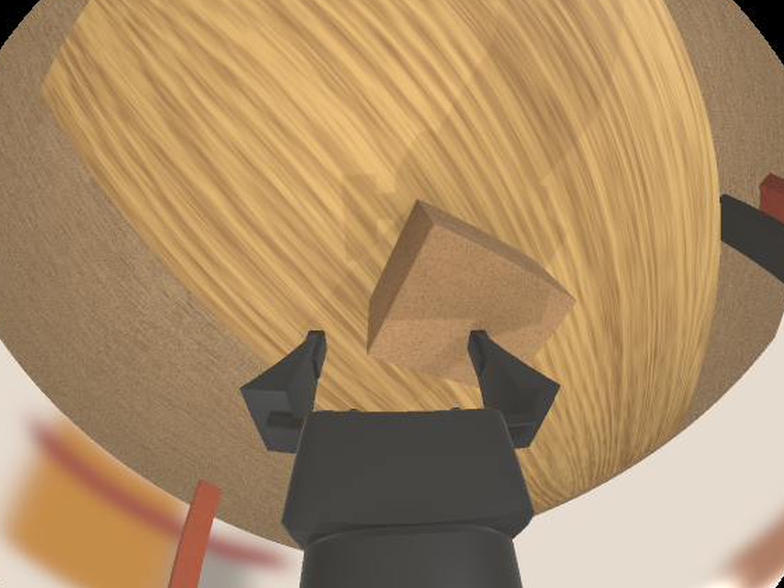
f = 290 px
1. For a straight-on approach to the box at (x=458, y=297), what lateral and vertical repositioning does the gripper need first?
That's 31 mm to the right and 25 mm up.
2. how should the end effector move to reach the spot at pixel (x=238, y=221), relative to itself
111 mm to the left, 56 mm up and 64 mm forward to get there.
3. What forward advance puts the fingertips level with the spot at pixel (x=650, y=331)?
I'd say 77 mm.
